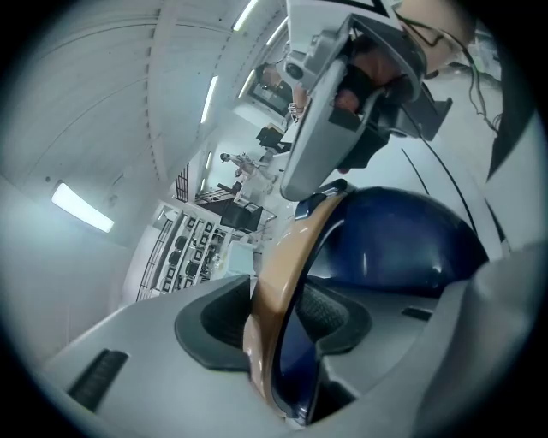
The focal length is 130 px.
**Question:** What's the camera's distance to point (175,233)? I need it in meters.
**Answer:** 2.5 metres.

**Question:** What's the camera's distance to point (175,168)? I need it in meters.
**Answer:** 3.0 metres.

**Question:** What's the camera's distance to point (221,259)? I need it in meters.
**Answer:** 2.3 metres.

